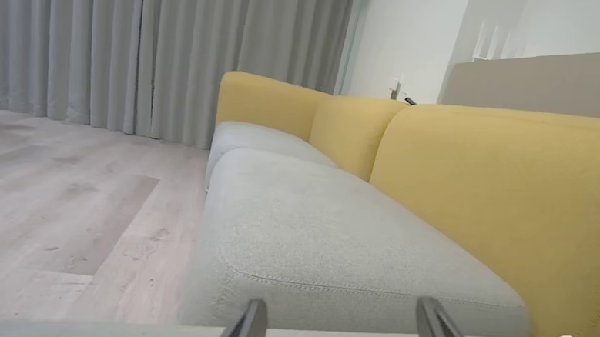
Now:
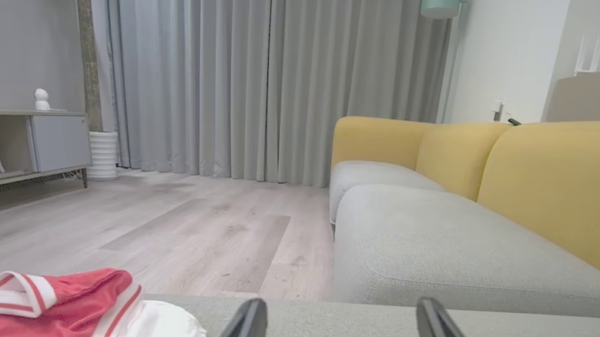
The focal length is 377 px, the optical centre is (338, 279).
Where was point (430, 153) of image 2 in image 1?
[323, 124]
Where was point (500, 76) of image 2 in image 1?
[399, 53]
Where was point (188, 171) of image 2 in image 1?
[31, 111]
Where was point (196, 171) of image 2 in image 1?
[42, 112]
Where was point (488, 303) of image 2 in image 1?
[376, 311]
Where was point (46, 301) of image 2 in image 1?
out of view
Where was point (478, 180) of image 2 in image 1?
[371, 159]
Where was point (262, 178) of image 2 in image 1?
[130, 131]
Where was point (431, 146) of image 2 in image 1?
[326, 117]
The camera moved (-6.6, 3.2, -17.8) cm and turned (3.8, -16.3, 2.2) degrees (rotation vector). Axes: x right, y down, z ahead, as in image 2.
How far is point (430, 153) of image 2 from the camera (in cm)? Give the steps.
In image 1: (323, 124)
Lens distortion: small
Without the rotation = (323, 124) rotated by (-3.8, 16.3, -2.2) degrees = (426, 147)
Disparity in y = 147 - 153 = -6 px, too small to triangulate
Estimated depth ≈ 242.3 cm
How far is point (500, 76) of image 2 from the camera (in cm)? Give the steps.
In image 1: (399, 53)
Lens distortion: small
Without the rotation = (399, 53) rotated by (-3.8, 16.3, -2.2) degrees = (504, 64)
Disparity in y = 64 - 76 = -12 px
Pixels from centre = 64 - 279 = -215 px
Depth = (focal length · move down - pixels from centre · move ahead) / disparity = (377 · 3.2 - (-215) · (-17.8)) / (-12) = (1206.4 - 3827) / (-12) = -2620.6 / (-12) = 218.4 cm
